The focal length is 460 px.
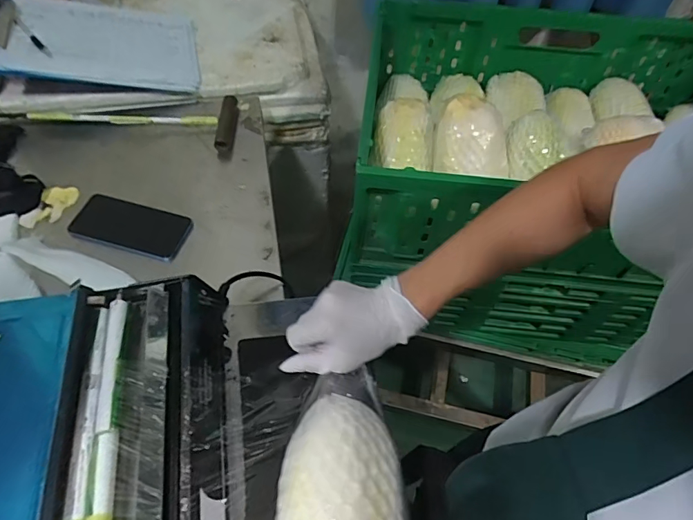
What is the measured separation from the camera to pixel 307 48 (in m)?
0.931

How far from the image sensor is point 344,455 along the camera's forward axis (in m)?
0.338

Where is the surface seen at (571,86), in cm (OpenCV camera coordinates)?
(38.7, -29.8, 79.2)

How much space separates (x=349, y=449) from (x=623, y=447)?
0.195 metres

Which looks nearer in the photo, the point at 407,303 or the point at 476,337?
the point at 407,303

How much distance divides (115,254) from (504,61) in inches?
26.77

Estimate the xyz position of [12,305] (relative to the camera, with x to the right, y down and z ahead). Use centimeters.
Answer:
(-29.6, 4.1, 40.8)

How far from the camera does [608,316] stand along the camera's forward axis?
2.308 feet

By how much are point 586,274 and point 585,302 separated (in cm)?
7.4

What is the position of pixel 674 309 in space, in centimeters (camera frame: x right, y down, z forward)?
(15.1, 2.3, 21.2)

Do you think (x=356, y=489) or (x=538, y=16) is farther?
(x=538, y=16)

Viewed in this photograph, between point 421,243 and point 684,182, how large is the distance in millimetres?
378

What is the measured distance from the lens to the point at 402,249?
621 millimetres

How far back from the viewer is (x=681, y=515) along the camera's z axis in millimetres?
173

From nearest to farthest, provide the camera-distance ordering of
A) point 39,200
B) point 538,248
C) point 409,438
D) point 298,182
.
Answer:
1. point 538,248
2. point 39,200
3. point 298,182
4. point 409,438

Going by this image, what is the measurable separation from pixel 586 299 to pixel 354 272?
343 millimetres

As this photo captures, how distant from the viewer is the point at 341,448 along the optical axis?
34.1cm

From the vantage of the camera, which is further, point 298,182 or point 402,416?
point 402,416

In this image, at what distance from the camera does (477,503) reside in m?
0.290

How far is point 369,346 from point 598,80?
2.234ft

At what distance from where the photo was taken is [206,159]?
749 mm

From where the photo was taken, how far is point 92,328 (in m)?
0.406

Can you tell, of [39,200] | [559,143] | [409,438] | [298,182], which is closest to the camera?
[559,143]
